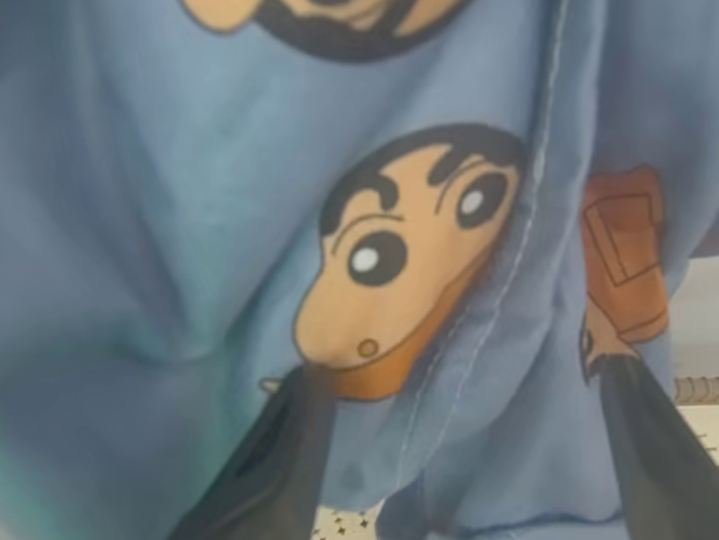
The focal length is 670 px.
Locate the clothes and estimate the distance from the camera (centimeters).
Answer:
(159, 230), 8.8 centimeters

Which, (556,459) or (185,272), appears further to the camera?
(556,459)

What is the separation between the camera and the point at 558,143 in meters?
0.084

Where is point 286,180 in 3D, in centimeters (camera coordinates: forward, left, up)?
(8.1, 0.8, 1.0)

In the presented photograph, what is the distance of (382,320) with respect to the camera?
0.312 ft

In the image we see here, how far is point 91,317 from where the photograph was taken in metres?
0.095

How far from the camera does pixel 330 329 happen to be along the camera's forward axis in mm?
95

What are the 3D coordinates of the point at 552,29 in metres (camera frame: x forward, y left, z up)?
(0.078, -0.023, 0.029)

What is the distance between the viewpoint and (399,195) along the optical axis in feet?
0.277

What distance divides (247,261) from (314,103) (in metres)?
0.023

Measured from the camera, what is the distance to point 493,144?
8.3 centimetres

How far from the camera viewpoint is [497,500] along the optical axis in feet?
0.437

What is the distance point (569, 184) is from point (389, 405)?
0.147 ft

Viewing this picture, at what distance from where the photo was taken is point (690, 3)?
0.252 feet

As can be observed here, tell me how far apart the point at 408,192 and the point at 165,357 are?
0.138 feet

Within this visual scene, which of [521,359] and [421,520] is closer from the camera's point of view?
[521,359]

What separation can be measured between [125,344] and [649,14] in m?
0.082
